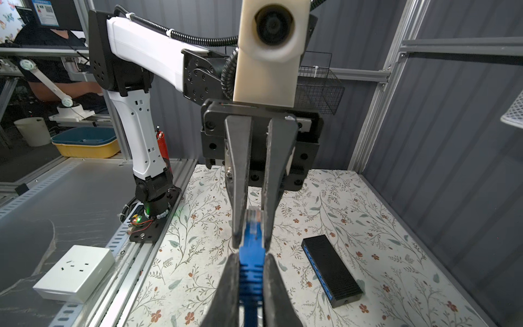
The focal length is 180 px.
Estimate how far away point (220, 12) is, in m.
0.59
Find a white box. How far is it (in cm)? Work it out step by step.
Position in the image: (69, 282)
Edge pixels: (60, 258), (93, 290)
Apparent size = sqrt((93 - 60)**2 + (290 - 258)**2) = 46 px
Physical size ~ 9.7 cm
Depth = focal length * physical size / apparent size = 180 * 9.7 / 46 = 38.0 cm
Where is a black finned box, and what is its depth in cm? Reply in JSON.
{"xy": [340, 286], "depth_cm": 38.6}
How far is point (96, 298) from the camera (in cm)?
36.6
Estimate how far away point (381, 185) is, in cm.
71.8
